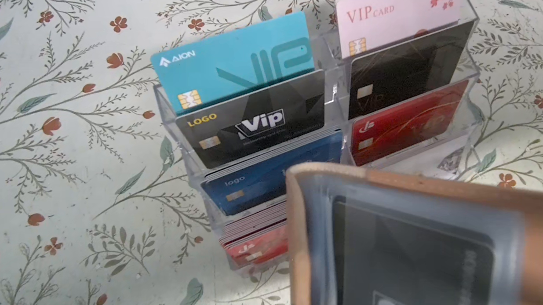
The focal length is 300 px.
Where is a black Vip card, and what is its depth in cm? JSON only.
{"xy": [250, 123], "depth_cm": 18.0}
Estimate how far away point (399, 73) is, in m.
0.196
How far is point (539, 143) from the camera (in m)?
0.271
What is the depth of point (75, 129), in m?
0.255
